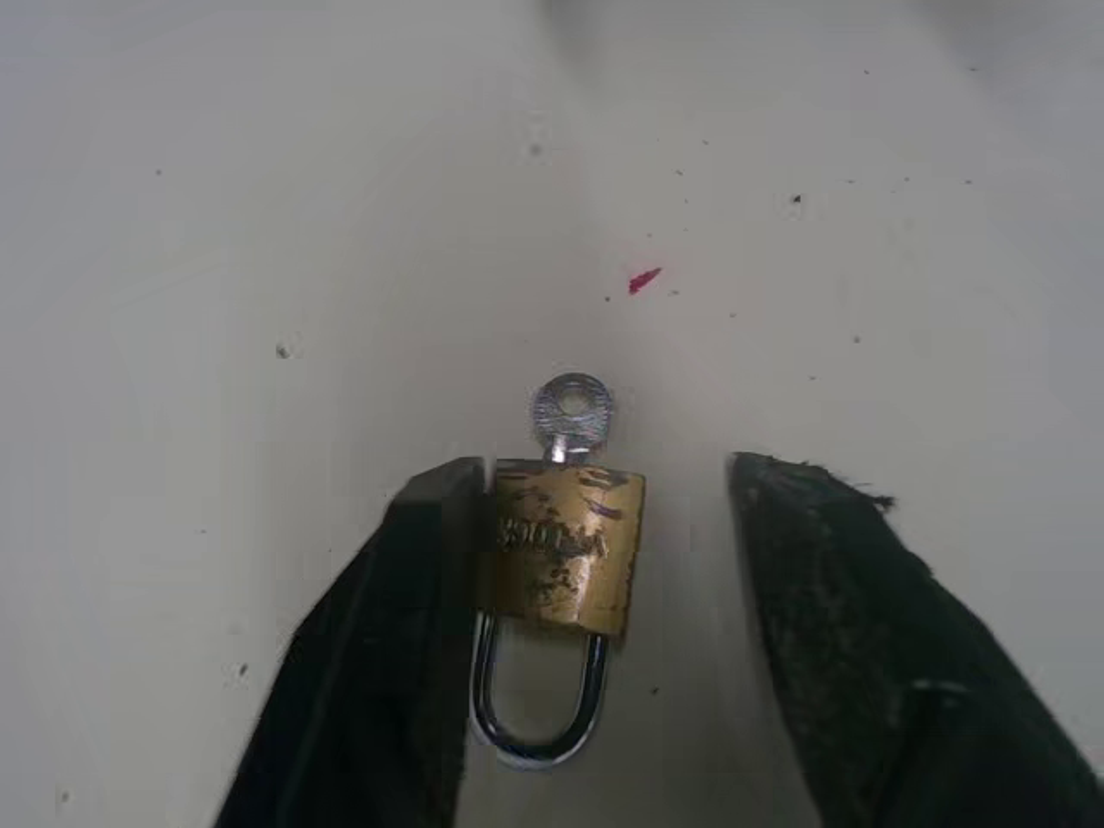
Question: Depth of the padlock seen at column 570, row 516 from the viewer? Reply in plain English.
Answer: Looking through the camera, the padlock seen at column 570, row 516 is about 9.3 cm away.

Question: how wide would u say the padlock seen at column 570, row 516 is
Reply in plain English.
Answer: A gripper closing on the padlock seen at column 570, row 516 needs an opening of about 2.0 cm.

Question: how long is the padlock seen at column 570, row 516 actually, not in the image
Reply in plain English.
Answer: The true length of the padlock seen at column 570, row 516, not its pixel size, is 5.8 cm.

